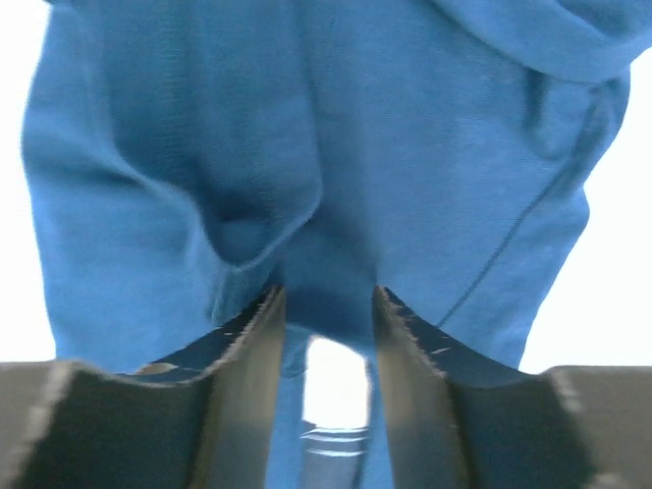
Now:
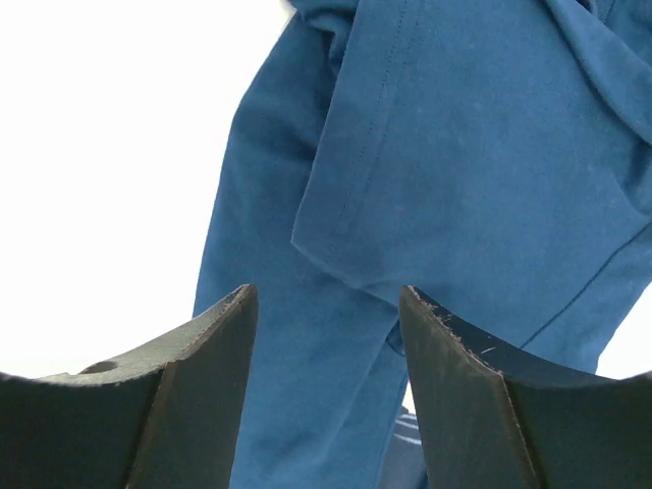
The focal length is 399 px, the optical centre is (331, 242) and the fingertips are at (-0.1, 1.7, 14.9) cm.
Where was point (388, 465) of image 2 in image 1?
[305, 481]
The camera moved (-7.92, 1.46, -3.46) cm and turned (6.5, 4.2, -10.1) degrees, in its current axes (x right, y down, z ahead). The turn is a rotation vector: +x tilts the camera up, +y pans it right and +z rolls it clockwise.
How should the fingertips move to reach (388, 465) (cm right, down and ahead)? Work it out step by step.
In image 1: (305, 481)
Lens distortion: small
Without the rotation = (305, 481) rotated by (-6.5, -4.2, 10.1) degrees = (223, 538)
Disparity in x = 223 - 388 = -165 px
Pixels from centre = 223 - 331 = -108 px
Depth = (focal length * move right - pixels from centre * move ahead) / disparity = (399 * (-7.92) - (-108) * (-3.46)) / (-165) = (-3160.08 - 373.68) / (-165) = -3533.76 / (-165) = 21.4 cm
Right of the camera ~ 3.1 cm
Down from the camera ~ 12.2 cm
From the fingertips = (right, down, depth) - fingertips = (3.1, 12.2, 21.4) - (-0.1, 1.7, 14.9) = (3.2, 10.5, 6.5) cm
Is that point where the fingertips would close? no
